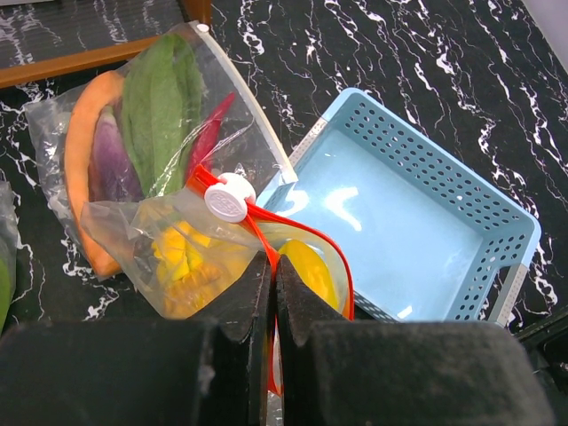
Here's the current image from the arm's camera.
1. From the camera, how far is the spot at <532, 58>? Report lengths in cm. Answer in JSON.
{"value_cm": 61.3}
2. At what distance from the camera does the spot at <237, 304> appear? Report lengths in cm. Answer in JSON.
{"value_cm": 8.8}
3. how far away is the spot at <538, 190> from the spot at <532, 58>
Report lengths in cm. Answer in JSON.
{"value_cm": 25.8}
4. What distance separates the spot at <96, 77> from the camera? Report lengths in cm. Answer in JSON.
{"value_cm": 42.0}
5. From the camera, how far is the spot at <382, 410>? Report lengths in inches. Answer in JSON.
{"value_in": 1.1}
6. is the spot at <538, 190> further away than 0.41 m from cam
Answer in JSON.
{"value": true}
